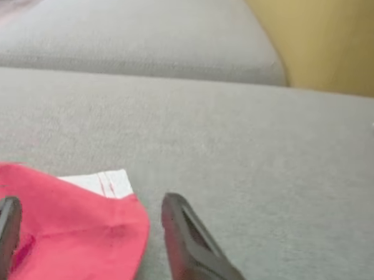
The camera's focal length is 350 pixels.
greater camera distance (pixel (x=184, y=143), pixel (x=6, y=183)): Pixel (x=184, y=143).
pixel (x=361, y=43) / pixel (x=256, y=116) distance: 28.7 cm.
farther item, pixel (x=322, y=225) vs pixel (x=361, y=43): Pixel (x=361, y=43).
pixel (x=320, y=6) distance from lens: 61.9 cm.
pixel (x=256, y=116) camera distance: 35.2 cm.
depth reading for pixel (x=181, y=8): 79.9 cm.
